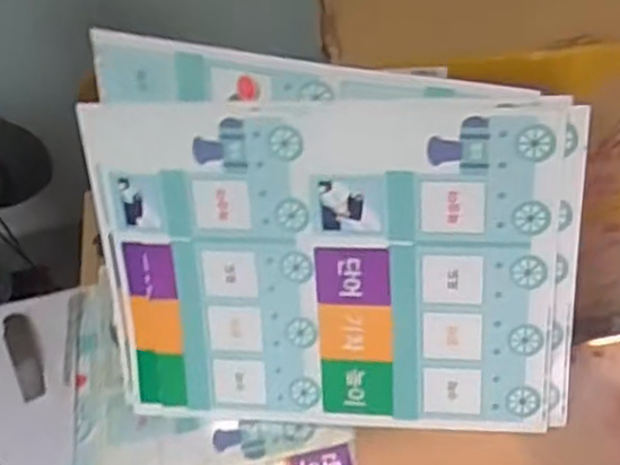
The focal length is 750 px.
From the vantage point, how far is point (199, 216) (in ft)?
2.87

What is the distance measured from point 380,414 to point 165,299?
301 mm

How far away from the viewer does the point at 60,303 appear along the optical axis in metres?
1.12

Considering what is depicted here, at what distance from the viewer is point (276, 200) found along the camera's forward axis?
0.85 metres

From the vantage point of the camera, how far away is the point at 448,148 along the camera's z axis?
0.79 metres

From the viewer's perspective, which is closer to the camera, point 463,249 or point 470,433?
point 463,249

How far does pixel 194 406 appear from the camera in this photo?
966 mm

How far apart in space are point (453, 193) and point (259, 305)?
270 mm

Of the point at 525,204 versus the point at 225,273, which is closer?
the point at 525,204

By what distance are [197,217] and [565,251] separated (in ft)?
1.37

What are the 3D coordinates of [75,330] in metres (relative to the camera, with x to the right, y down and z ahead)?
(-0.336, 0.140, 1.081)

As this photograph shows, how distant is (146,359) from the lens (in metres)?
0.96

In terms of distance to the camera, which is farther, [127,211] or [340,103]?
[127,211]

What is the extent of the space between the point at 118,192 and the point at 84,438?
318 millimetres

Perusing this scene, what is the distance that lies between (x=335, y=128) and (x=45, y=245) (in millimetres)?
1068

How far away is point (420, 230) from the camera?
0.83 metres

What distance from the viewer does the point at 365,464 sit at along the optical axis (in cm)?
89.7

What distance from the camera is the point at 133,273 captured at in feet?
3.04

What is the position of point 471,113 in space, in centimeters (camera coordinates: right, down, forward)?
(16.5, -12.1, 76.3)

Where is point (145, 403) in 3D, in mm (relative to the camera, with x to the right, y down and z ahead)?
(-213, 221, 976)

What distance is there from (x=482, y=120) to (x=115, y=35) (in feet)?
1.29
